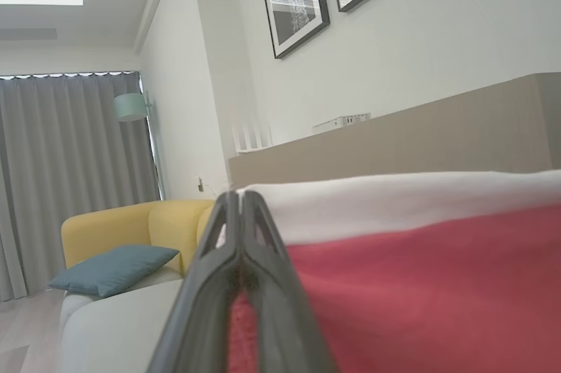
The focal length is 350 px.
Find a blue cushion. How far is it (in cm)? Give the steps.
Pixel: (113, 267)
Opposite edges: (66, 291), (172, 248)
Size in the image = √((172 − 66)² + (291 − 248)²) = 114 px
Actual size ≈ 53.2 cm
Depth = focal length × actual size ÷ size in the image = 350 × 53.2 ÷ 114 = 163.3 cm
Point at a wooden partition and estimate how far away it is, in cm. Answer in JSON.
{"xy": [459, 128], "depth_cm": 77.1}
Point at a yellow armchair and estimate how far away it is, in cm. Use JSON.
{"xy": [124, 227], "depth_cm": 274.6}
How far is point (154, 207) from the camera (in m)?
2.679
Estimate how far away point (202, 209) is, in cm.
172.4
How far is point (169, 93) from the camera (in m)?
2.865
